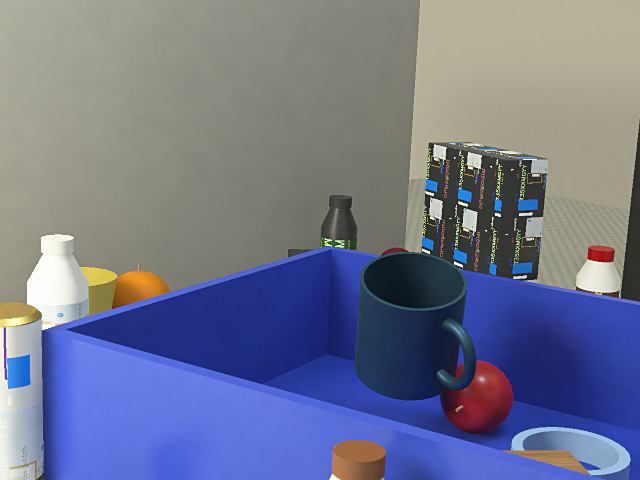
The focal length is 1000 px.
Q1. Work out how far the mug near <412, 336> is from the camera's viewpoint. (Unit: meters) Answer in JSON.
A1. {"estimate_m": 0.813}

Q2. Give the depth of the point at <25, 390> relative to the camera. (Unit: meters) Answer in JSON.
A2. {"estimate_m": 0.742}

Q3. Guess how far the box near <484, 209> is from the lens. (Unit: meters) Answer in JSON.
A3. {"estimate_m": 1.181}

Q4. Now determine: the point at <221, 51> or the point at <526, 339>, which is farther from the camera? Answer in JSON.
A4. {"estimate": "point at <221, 51>"}

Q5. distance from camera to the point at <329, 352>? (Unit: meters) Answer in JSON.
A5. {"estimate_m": 1.088}

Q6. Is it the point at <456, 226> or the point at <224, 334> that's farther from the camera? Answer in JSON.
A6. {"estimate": "point at <456, 226>"}

